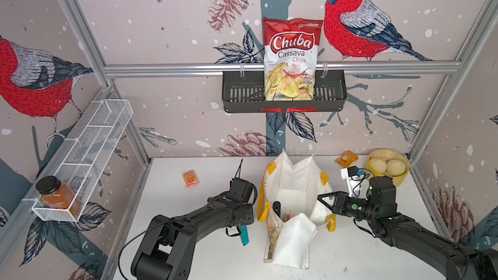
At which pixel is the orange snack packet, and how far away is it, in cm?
(190, 179), 113.7 cm
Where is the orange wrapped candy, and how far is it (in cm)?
(348, 157), 121.4 cm
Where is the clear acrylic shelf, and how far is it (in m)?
(103, 122), 0.910 m
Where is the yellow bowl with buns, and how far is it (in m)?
(388, 163), 1.125 m
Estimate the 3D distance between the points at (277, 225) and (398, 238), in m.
0.31
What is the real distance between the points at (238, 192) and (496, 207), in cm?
76.7
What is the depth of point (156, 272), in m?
0.50
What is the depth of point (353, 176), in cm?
80.0
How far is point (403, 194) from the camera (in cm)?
111.3
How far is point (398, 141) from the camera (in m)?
1.24
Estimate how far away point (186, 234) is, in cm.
51.9
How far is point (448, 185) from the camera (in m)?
1.05
